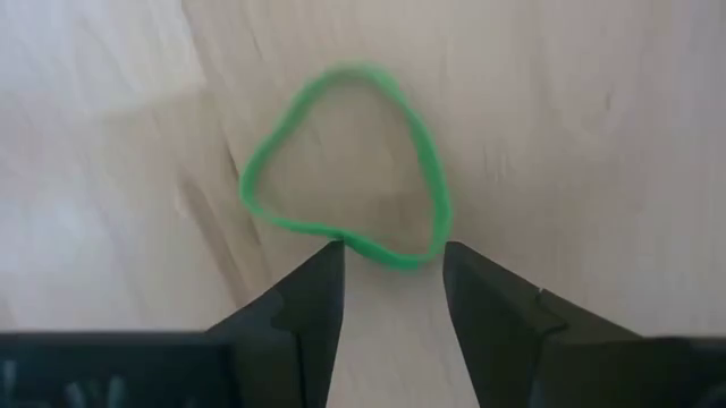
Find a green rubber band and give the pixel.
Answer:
[345, 166]

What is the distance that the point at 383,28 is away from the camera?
100 mm

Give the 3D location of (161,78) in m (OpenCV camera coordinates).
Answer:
(-0.058, -0.036, 0.106)

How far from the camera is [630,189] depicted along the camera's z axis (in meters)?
0.10

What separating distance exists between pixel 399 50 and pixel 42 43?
0.10 meters

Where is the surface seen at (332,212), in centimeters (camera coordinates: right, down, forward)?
(-0.9, 0.2, 11.0)

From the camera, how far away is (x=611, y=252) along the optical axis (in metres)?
0.11

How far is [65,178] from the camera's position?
0.11 m

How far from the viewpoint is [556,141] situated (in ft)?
0.34

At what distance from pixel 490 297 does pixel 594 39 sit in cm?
7.5

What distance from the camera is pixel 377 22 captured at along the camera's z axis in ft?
0.33

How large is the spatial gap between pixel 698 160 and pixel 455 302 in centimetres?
7.9

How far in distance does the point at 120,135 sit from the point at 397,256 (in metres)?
0.09

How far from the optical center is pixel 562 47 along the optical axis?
3.87 inches

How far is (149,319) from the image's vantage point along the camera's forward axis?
0.12m
